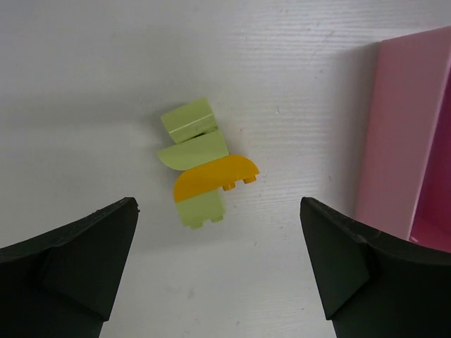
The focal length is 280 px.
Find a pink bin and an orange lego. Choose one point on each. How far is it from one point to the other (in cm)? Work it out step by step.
Pink bin: pixel (404, 186), depth ≈ 18.8 cm
Orange lego: pixel (223, 172), depth ≈ 19.3 cm
Gap in the image plane ≈ 12.6 cm
Depth gap = 19.3 - 18.8 = 0.5 cm
Straight-line distance = √(gap in the image plane² + depth gap²) = √(12.6² + 0.5²) = 12.6 cm
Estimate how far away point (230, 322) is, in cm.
29.5
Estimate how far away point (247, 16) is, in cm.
20.0
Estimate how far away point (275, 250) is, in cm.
26.8
